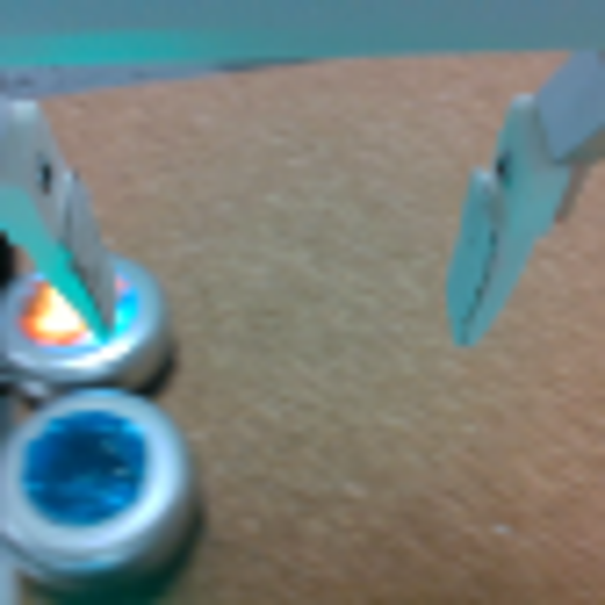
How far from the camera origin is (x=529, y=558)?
27.5cm

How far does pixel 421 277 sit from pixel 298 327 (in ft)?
0.215

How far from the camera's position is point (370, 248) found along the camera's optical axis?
14.82 inches

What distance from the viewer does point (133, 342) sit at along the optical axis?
0.984 ft

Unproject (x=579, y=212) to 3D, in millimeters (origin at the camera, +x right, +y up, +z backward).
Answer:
(137, 47, -388)

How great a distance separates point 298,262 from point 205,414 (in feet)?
0.307

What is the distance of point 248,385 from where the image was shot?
0.326 m

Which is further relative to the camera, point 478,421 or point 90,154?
point 90,154

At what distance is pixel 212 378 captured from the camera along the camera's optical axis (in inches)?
12.98

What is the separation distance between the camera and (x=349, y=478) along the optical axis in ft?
0.974

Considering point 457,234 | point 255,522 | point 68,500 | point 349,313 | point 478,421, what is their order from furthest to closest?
point 457,234 > point 349,313 > point 478,421 > point 255,522 > point 68,500

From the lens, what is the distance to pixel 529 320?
1.130 ft

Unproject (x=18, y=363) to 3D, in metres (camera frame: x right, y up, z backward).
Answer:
(-0.114, -0.023, -0.298)

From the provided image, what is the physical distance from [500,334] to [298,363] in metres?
0.091

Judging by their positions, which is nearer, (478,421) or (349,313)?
(478,421)

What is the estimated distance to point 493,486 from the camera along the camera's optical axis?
0.293m

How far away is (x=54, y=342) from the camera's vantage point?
29.6 cm

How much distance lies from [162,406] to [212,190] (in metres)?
0.137

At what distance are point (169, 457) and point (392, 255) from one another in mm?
161

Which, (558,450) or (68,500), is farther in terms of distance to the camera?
(558,450)

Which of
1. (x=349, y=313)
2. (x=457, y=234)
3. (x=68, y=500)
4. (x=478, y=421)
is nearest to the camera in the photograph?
(x=68, y=500)

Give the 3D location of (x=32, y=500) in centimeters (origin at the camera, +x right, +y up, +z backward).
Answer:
(-9.1, -6.5, -25.2)

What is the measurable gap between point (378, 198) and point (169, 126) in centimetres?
13.6
